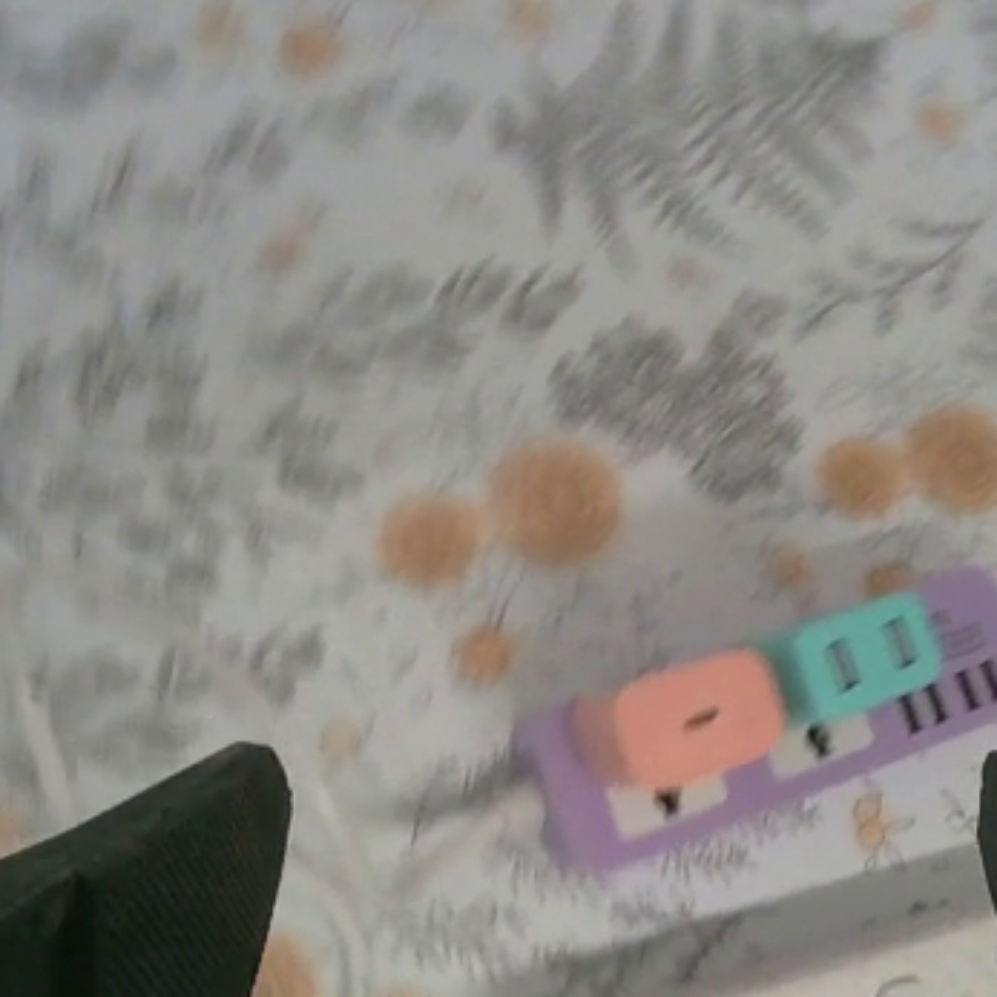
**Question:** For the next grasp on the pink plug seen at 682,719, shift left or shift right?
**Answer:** Right

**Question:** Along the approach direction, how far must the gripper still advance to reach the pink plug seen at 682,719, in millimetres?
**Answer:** ~78 millimetres

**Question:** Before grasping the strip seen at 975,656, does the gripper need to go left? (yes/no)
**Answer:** No

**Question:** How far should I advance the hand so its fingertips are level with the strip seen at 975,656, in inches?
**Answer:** ~5 inches

